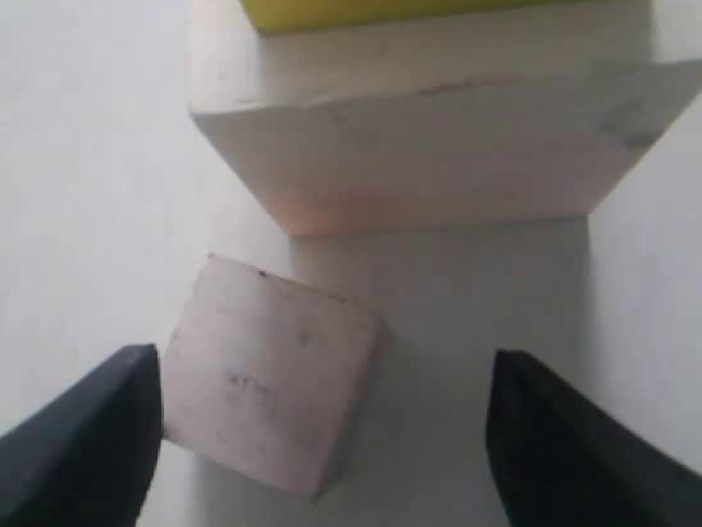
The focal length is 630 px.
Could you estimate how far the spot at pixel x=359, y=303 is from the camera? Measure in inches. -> The depth of the spot at pixel x=359, y=303 is 6.5 in.
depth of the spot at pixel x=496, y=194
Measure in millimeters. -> The spot at pixel x=496, y=194 has a depth from the camera of 141 mm.
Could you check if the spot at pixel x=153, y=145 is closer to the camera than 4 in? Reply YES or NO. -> NO.
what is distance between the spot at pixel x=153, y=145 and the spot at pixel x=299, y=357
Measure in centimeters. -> The direct distance between the spot at pixel x=153, y=145 and the spot at pixel x=299, y=357 works out to 9.1 cm.
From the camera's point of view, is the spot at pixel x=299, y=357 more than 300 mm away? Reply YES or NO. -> NO.
